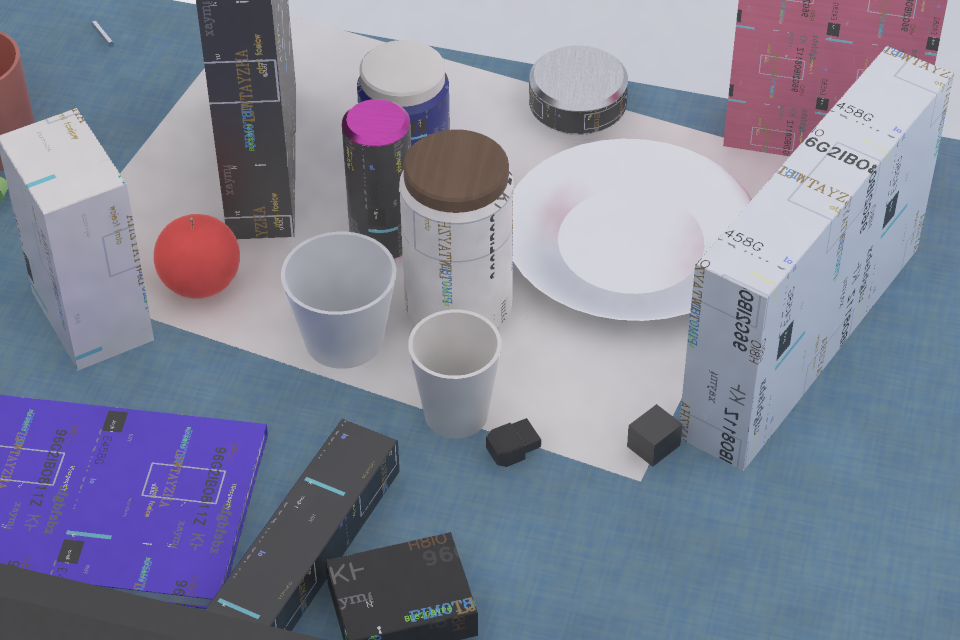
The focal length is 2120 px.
distance from camera to the cup at [339, 287]:
1.66 m
far object the plate at [621, 226] vs the box at [403, 592]:
the plate
proximity winner pixel [443, 42] vs pixel [244, 141]:
pixel [244, 141]
